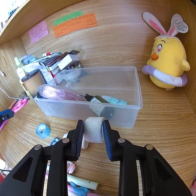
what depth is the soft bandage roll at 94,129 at 0.108 metres
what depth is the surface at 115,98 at 0.246 metres
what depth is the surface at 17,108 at 0.185 metres
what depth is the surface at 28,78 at 0.276 metres
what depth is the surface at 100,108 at 0.166 metres
